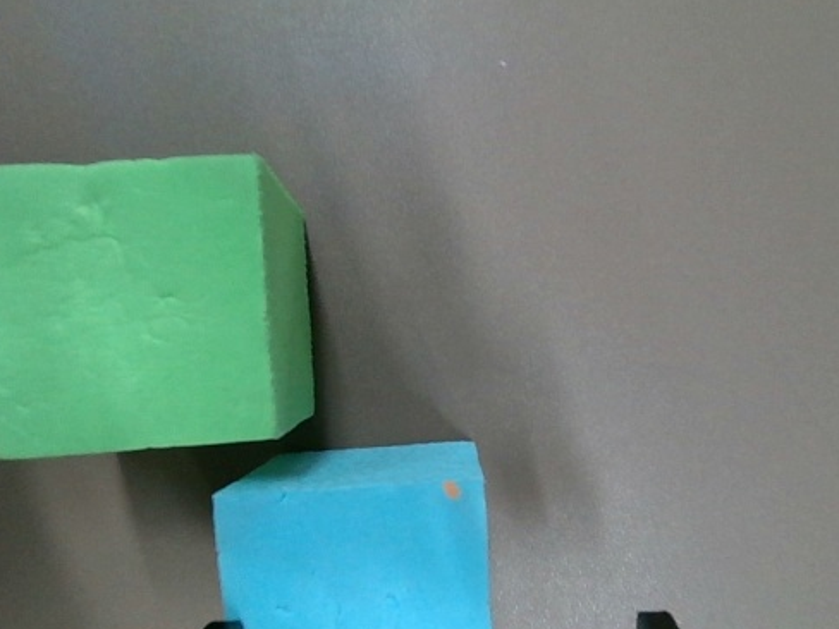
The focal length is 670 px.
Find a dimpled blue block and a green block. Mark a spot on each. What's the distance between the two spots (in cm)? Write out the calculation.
Dimpled blue block: pixel (351, 549), depth ~ 14.3 cm
Green block: pixel (141, 284), depth ~ 13.8 cm
Offset in the image plane ~ 7.1 cm
Depth offset = 14.3 - 13.8 = 0.5 cm
Distance = sqrt(offset in the image plane**2 + depth offset**2) = sqrt(7.1**2 + 0.5**2) = 7.1 cm
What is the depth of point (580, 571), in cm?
20.7
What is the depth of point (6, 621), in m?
0.191
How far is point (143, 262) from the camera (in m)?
0.138
